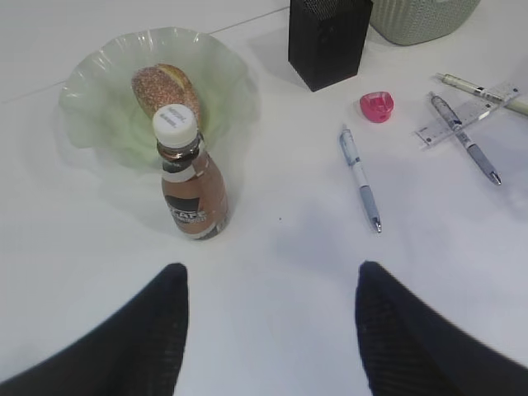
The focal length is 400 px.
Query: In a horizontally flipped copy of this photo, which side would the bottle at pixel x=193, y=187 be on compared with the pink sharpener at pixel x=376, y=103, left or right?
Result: right
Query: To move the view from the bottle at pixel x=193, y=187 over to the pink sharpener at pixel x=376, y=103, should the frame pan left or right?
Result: right
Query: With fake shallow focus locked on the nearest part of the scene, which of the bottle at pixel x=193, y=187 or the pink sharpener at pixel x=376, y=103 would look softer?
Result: the pink sharpener
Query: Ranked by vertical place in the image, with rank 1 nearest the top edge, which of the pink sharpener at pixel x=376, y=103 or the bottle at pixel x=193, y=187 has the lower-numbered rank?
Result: the pink sharpener
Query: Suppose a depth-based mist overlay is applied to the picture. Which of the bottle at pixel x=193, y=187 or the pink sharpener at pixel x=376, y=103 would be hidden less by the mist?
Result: the bottle
